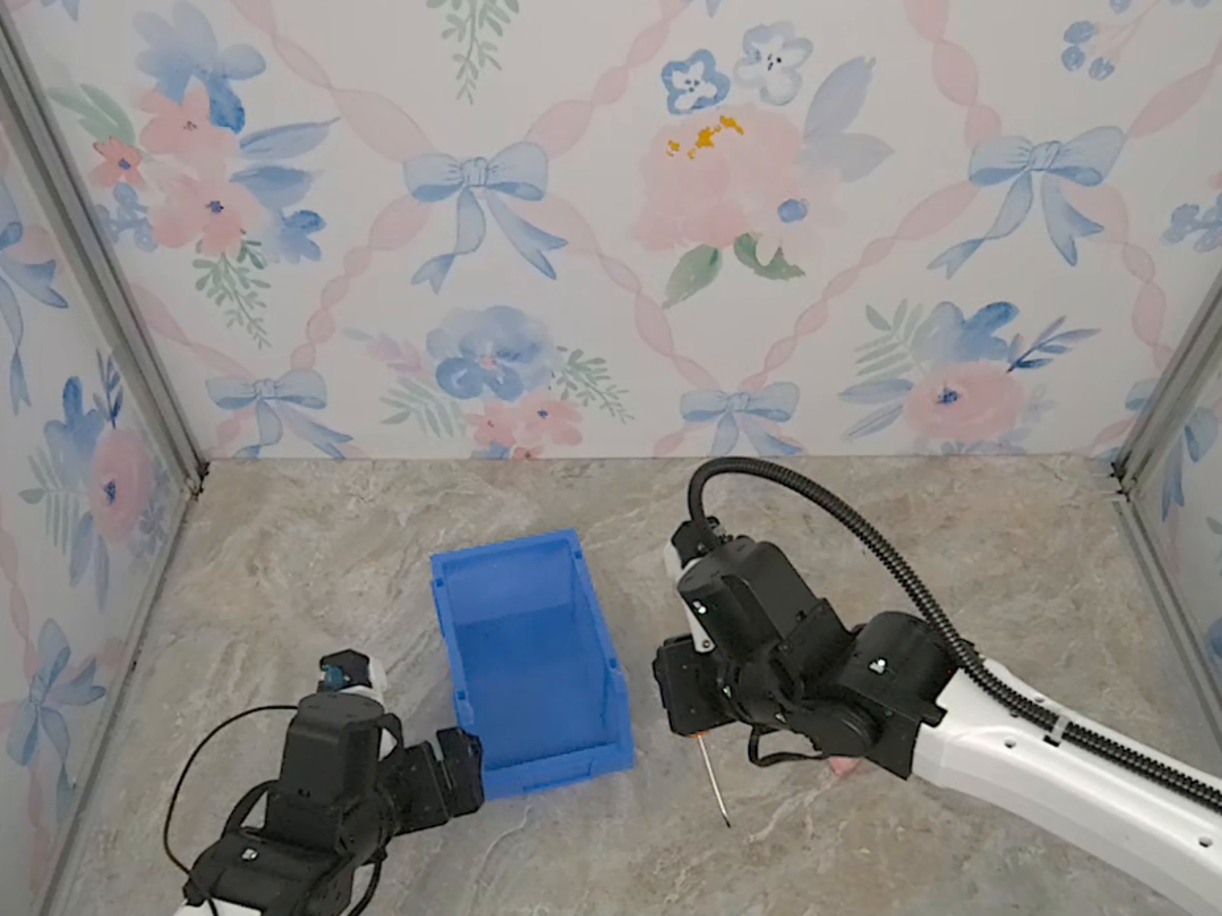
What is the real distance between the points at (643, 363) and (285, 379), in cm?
42.2
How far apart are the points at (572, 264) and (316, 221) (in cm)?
26.5
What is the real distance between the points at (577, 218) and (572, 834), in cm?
61.6
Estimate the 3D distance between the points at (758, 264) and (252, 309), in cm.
55.4
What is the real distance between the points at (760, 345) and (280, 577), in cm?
60.9
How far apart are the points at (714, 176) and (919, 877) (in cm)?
70.1
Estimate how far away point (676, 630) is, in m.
1.080
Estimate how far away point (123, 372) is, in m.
1.106
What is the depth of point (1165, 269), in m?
1.043
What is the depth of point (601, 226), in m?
1.018
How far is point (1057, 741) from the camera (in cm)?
49.6
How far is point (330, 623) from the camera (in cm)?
108.0
